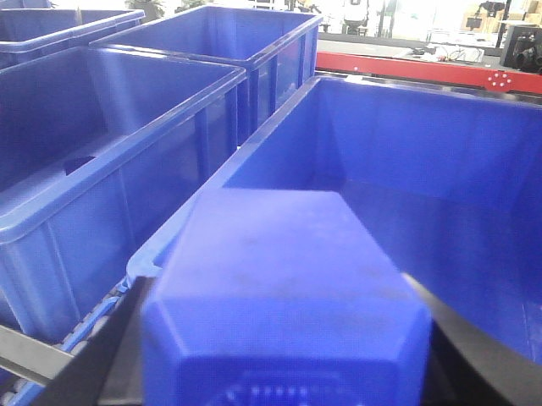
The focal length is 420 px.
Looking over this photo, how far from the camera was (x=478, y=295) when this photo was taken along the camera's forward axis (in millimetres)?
485

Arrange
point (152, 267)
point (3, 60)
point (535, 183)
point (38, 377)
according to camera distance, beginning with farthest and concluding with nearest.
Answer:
point (3, 60), point (535, 183), point (38, 377), point (152, 267)

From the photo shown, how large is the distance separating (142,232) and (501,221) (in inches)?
19.62

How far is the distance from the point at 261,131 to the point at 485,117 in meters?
0.323

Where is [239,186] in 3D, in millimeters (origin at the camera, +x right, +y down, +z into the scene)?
(-32, -1, 418)

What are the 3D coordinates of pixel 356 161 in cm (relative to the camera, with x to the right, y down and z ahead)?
(14.0, -4.2, 67.9)

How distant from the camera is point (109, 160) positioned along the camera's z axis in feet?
1.381

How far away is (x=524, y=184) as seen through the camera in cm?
58.3

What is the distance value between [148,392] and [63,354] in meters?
0.409

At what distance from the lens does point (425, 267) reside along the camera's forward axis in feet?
1.725

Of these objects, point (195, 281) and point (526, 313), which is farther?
point (526, 313)

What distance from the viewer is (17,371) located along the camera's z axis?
0.422 metres

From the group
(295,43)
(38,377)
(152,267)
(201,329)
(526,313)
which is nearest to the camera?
(201,329)

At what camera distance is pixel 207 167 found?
62.6 cm

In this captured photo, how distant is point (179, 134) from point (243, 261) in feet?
1.557

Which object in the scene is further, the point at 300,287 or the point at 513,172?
the point at 513,172

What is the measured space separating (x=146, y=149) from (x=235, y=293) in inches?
17.00

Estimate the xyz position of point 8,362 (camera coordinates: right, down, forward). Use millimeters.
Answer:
(-269, 180, 425)

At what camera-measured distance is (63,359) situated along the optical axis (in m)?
0.407

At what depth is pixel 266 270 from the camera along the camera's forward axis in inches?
2.96

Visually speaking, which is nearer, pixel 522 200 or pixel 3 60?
pixel 522 200

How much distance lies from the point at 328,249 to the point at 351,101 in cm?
58.5

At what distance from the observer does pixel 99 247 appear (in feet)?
1.475
